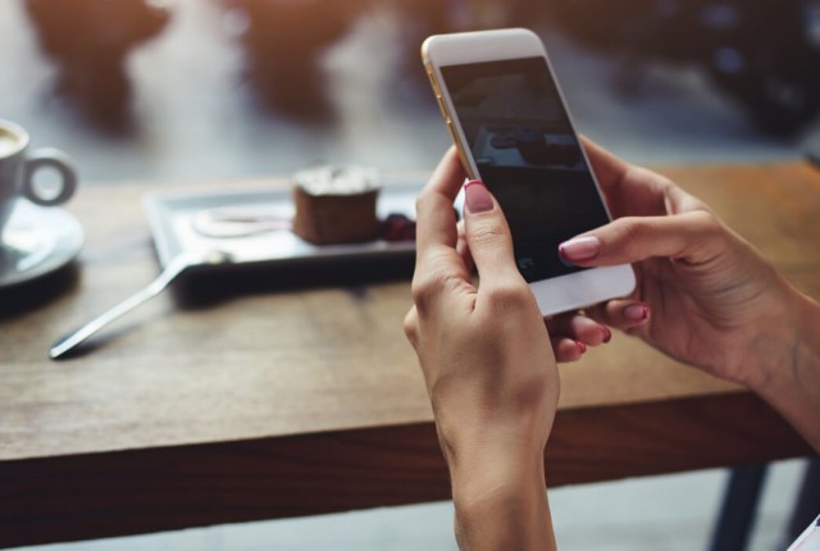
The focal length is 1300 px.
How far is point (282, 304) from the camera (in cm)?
69.8
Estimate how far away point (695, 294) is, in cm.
64.2
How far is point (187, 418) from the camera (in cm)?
60.4
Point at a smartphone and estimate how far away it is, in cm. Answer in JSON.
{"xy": [524, 156], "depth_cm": 62.7}
